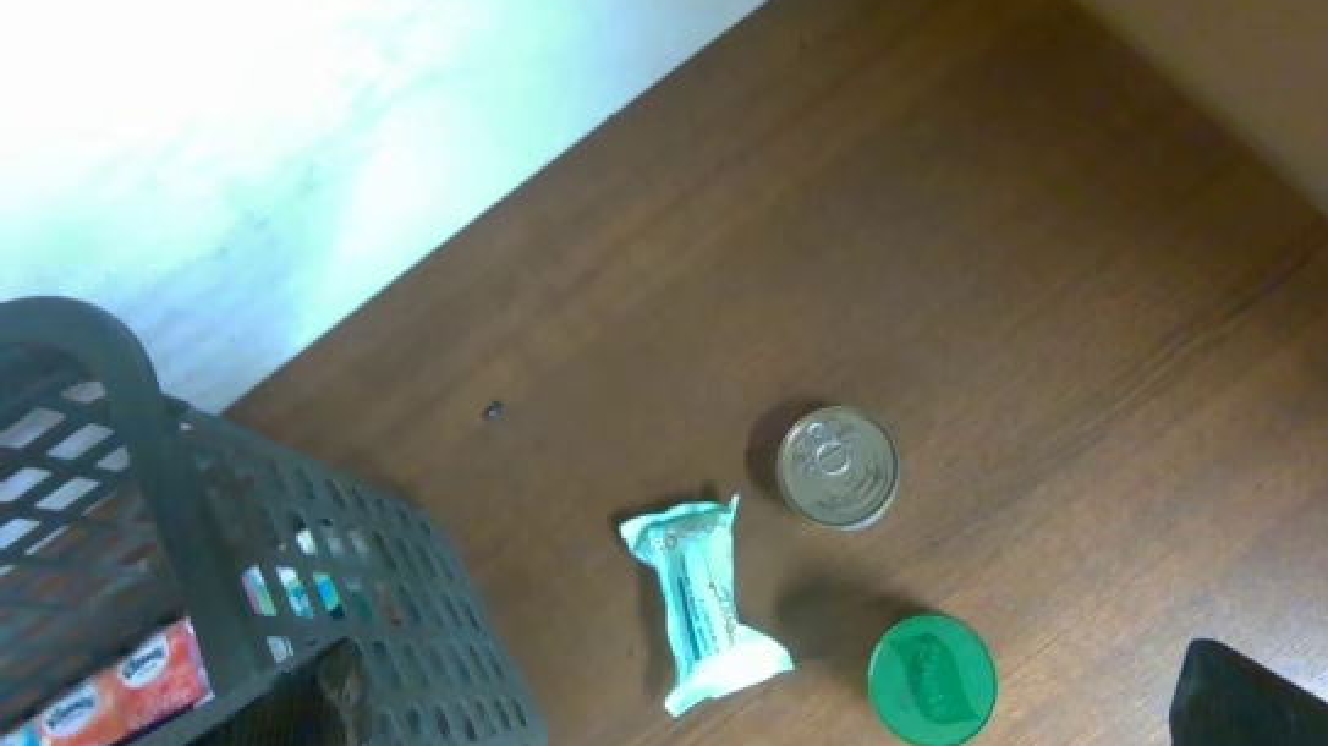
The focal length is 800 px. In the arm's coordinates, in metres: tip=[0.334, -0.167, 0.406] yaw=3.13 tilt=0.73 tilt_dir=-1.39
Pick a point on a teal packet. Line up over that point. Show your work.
Teal packet: at (730, 656)
Spot straight below the gripper: (884, 636)
Error right in the picture ≈ -0.089 m
Error up in the picture ≈ -0.013 m
Picture right, in the arm's axes = (cos(yaw), sin(yaw)) = (cos(3.13), sin(3.13)) = (-1.000, 0.012)
Picture up, in the arm's axes = (-sin(yaw), cos(yaw)) = (-0.012, -1.000)
Move = error right × picture right + error up × picture up = -0.089 × (-1.000, 0.012) + (-0.013) × (-0.012, -1.000) = (0.089, 0.012) m
Goal = tip + move = (0.334, -0.167) + (0.089, 0.012) = (0.423, -0.155) m
Distance to move = √(0.089² + 0.012²) = 0.090 m
Lined up before moving (within 0.02 m)? 0.090 ≥ 0.02, so no
